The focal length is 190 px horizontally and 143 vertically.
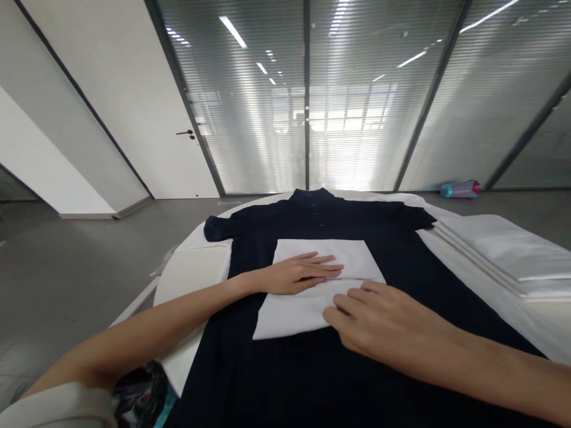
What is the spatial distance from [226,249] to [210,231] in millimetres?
114

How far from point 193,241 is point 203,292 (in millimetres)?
261

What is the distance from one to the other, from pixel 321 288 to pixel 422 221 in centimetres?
39.9

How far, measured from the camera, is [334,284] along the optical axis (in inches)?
12.77

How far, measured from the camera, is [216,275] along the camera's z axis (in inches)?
15.33

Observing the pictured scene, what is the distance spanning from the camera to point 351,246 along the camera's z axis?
16.43 inches

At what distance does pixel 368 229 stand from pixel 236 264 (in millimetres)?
345

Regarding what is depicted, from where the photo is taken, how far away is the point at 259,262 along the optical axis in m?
0.413

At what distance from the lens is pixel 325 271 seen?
0.341 metres

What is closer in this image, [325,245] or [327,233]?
[325,245]

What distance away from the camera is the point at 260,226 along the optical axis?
0.537 meters

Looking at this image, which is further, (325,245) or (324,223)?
(324,223)

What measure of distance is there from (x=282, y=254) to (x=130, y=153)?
271.3cm

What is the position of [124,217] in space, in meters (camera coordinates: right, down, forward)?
(-1.854, 0.054, 2.256)

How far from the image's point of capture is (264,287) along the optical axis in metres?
0.314

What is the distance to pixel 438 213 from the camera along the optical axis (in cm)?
55.3

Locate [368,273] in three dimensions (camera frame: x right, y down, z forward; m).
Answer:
(0.157, 0.148, 0.346)

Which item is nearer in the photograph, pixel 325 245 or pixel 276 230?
pixel 325 245

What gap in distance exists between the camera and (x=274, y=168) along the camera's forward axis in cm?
468.7

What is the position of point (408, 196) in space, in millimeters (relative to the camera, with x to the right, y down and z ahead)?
(405, -74, 600)

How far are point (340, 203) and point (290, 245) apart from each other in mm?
301
